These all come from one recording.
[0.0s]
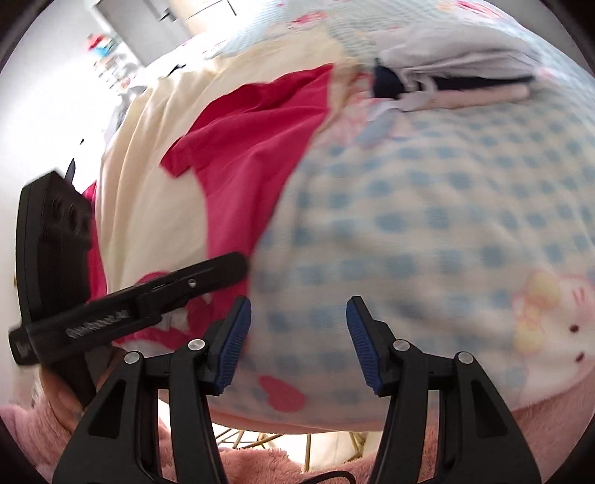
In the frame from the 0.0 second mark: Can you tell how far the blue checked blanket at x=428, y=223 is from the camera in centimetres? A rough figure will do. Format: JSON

{"result_cm": 13}

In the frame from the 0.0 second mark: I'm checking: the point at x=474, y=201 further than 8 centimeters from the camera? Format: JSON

{"result": true}

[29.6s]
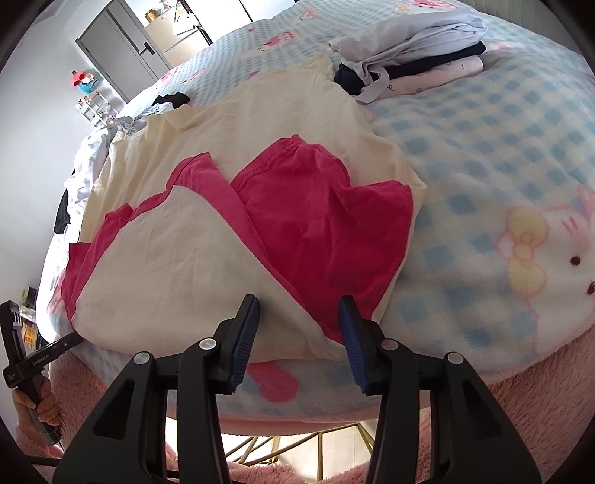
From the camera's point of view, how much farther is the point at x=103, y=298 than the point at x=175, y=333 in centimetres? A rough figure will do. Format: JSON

{"result_cm": 5}

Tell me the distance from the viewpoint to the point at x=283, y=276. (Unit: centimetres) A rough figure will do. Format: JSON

{"result_cm": 13}

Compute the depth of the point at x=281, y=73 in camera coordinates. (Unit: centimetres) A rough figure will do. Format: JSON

{"result_cm": 33}

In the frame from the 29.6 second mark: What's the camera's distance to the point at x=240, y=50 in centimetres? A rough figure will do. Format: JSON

{"result_cm": 59}

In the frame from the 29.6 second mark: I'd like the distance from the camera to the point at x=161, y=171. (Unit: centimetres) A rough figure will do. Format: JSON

{"result_cm": 29}

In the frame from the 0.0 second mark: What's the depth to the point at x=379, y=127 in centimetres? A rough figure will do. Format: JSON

{"result_cm": 18}

